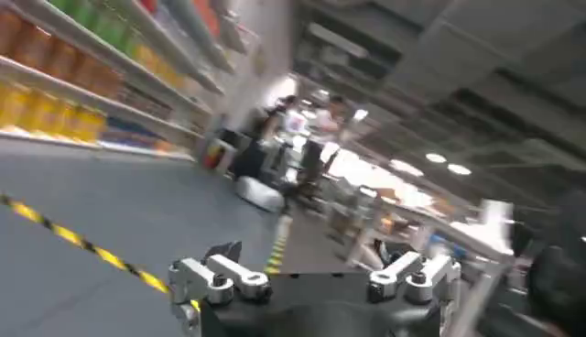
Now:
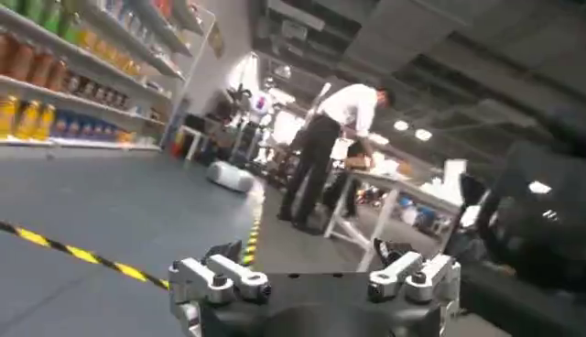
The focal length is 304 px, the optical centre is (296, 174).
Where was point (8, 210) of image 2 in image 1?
[51, 206]
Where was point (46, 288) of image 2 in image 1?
[71, 287]
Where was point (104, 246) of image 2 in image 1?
[130, 251]
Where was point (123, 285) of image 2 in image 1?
[142, 293]
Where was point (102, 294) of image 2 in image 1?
[121, 300]
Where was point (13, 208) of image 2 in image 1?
[55, 204]
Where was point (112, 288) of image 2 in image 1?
[131, 296]
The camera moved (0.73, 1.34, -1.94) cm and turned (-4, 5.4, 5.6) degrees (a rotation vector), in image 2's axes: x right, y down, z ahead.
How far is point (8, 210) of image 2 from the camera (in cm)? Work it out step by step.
In image 1: (51, 206)
Lens distortion: small
Corrected for the turn = (51, 206) rotated by (4, -5.4, -5.6) degrees = (6, 214)
Parallax in y = 214 - 210 = 4 px, too small to triangulate
Estimated depth: about 124.1 cm
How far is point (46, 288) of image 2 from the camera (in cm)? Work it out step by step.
In image 1: (71, 287)
Lens distortion: small
Corrected for the turn = (71, 287) rotated by (4, -5.4, -5.6) degrees = (42, 295)
Parallax in y = 295 - 288 = 7 px, too small to triangulate
Estimated depth: about 87.1 cm
